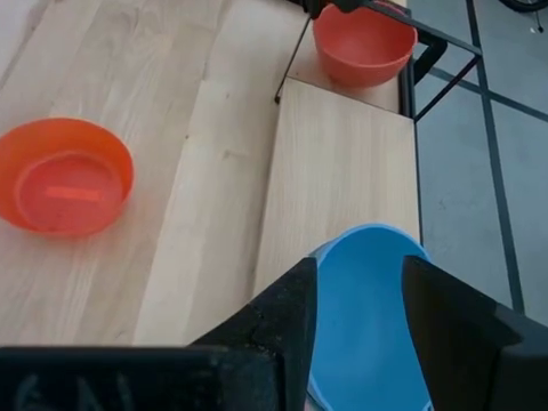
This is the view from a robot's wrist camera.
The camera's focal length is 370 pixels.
Operator: Looking at the image, how far left or right of the fingertips is the orange bowl located at (55, 175)?
Robot: Left by 28 cm.
Operator: Looking at the image, how far left or right of the fingertips is the blue bowl located at (364, 365)?
Robot: Right by 3 cm.
Operator: Tell me the distance from the viewpoint to the orange bowl located at (55, 175).
Robot: 37 cm.
Operator: Along the approach vector, what's the offset from the TCP to the blue bowl located at (364, 365)?
Robot: 17 cm.
